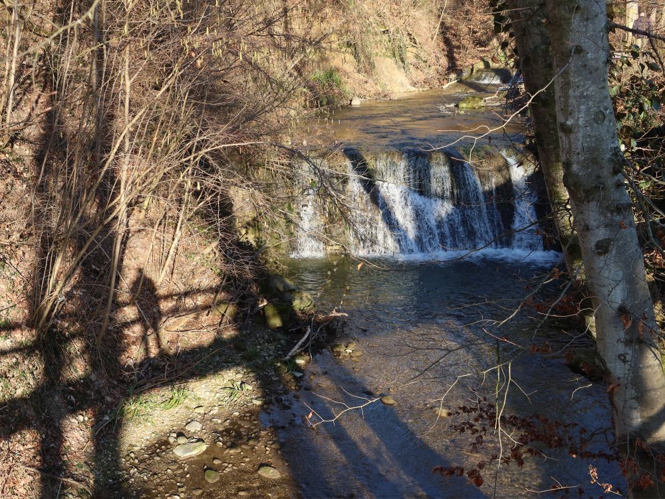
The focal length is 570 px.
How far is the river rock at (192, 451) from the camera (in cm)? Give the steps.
Opposite edges: (173, 452), (208, 445)
Real size: about 35.6 cm
Apparent size = sqrt((208 - 173)^2 + (452 - 445)^2) = 36 px
Depth = focal length * real size / apparent size = 570 * 35.6 / 36 = 563.7 cm
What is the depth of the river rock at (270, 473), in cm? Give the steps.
Opposite edges: (258, 467), (280, 476)
Real size: about 22.9 cm
Apparent size = sqrt((280 - 258)^2 + (476 - 467)^2) = 24 px
Depth = focal length * real size / apparent size = 570 * 22.9 / 24 = 543.9 cm
